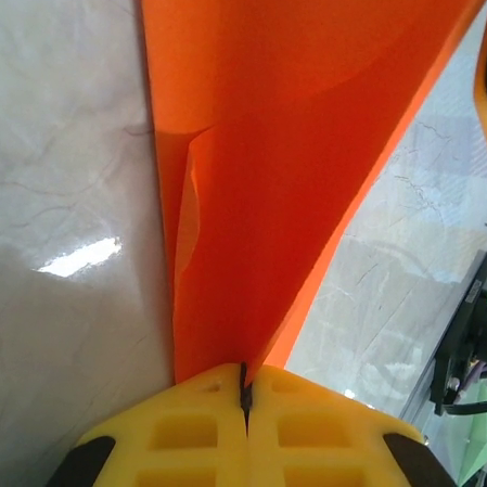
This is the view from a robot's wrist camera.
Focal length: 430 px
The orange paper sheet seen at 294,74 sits 2.6 in from the gripper's fingertips.
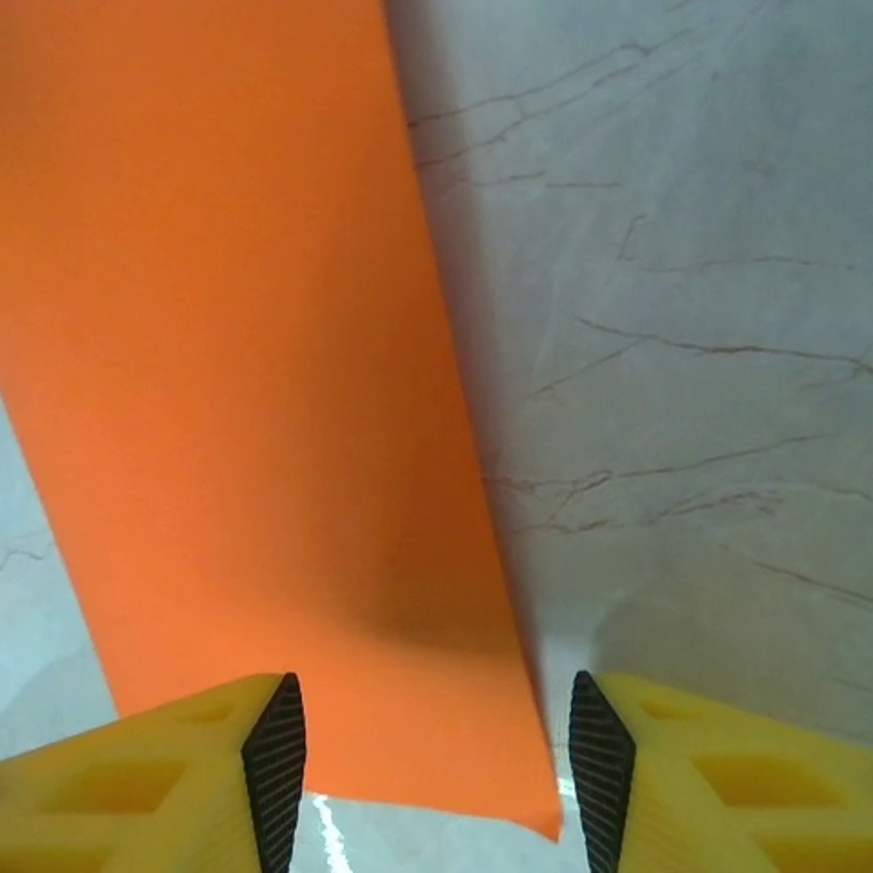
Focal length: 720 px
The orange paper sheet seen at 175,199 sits 3.1 in from the gripper's fingertips.
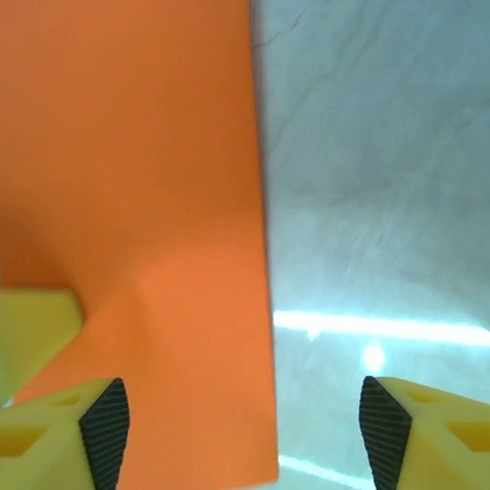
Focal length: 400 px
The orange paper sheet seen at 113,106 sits 4.6 in from the gripper's fingertips.
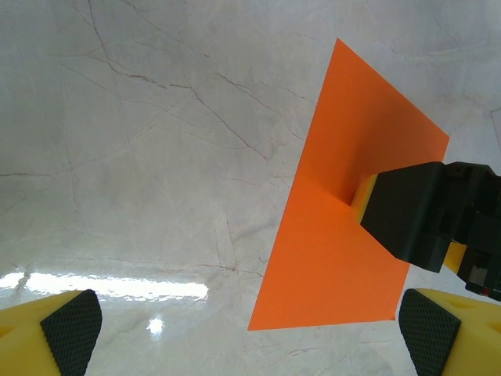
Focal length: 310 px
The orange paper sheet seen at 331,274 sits 6.4 in from the gripper's fingertips.
